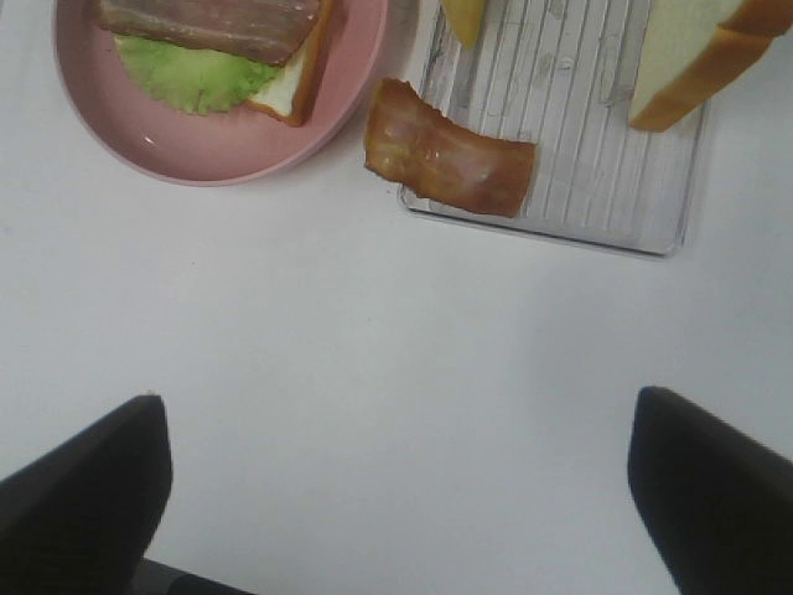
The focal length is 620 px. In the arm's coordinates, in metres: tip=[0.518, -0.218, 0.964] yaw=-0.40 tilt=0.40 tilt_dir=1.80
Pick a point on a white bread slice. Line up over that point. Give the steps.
White bread slice: at (700, 42)
Going straight down, the gripper lands at: (484, 314)
Gap right in the image ≈ 0.085 m
Gap up in the image ≈ 0.115 m
Image right, in the arm's axes = (cos(yaw), sin(yaw)) = (cos(-0.40), sin(-0.40)) = (0.921, -0.389)
Image up, in the arm's axes = (-sin(yaw), cos(yaw)) = (0.389, 0.921)
Move = gap right * image right + gap up * image up = 0.085 * (0.921, -0.389) + 0.115 * (0.389, 0.921) = (0.123, 0.073) m
New position = tip + move = (0.518, -0.218) + (0.123, 0.073) = (0.641, -0.145) m
Distance to move = sqrt(0.123^2 + 0.073^2) = 0.143 m
Lined up before the move (within 0.02 m)? 0.143 >= 0.02, so no
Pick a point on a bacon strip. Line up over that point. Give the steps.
Bacon strip: at (452, 166)
Going straight down, the gripper lands at: (484, 314)
Gap right in the image ≈ -0.019 m
Gap up in the image ≈ 0.082 m
Image right, in the arm's axes = (cos(yaw), sin(yaw)) = (cos(-0.40), sin(-0.40)) = (0.921, -0.389)
Image up, in the arm's axes = (-sin(yaw), cos(yaw)) = (0.389, 0.921)
Move = gap right * image right + gap up * image up = -0.019 * (0.921, -0.389) + 0.082 * (0.389, 0.921) = (0.014, 0.083) m
New position = tip + move = (0.518, -0.218) + (0.014, 0.083) = (0.532, -0.135) m
Distance to move = sqrt(0.014^2 + 0.083^2) = 0.084 m
Lined up before the move (within 0.02 m)? 0.084 >= 0.02, so no
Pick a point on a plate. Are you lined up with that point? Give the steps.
Plate: at (218, 149)
Going straight down, the gripper lands at: (484, 314)
Gap right in the image ≈ -0.160 m
Gap up in the image ≈ 0.094 m
Image right, in the arm's axes = (cos(yaw), sin(yaw)) = (cos(-0.40), sin(-0.40)) = (0.921, -0.389)
Image up, in the arm's axes = (-sin(yaw), cos(yaw)) = (0.389, 0.921)
Move = gap right * image right + gap up * image up = -0.160 * (0.921, -0.389) + 0.094 * (0.389, 0.921) = (-0.111, 0.149) m
New position = tip + move = (0.518, -0.218) + (-0.111, 0.149) = (0.407, -0.069) m
Distance to move = sqrt((-0.111)^2 + 0.149^2) = 0.186 m
Lined up (within 0.02 m)? 0.186 >= 0.02, so no
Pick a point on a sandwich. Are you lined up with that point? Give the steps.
Sandwich: at (205, 56)
Going straight down, the gripper lands at: (484, 314)
Gap right in the image ≈ -0.161 m
Gap up in the image ≈ 0.145 m
Image right, in the arm's axes = (cos(yaw), sin(yaw)) = (cos(-0.40), sin(-0.40)) = (0.921, -0.389)
Image up, in the arm's axes = (-sin(yaw), cos(yaw)) = (0.389, 0.921)
Move = gap right * image right + gap up * image up = -0.161 * (0.921, -0.389) + 0.145 * (0.389, 0.921) = (-0.092, 0.196) m
New position = tip + move = (0.518, -0.218) + (-0.092, 0.196) = (0.426, -0.022) m
Distance to move = sqrt((-0.092)^2 + 0.196^2) = 0.217 m
Lined up (within 0.02 m)? 0.217 >= 0.02, so no
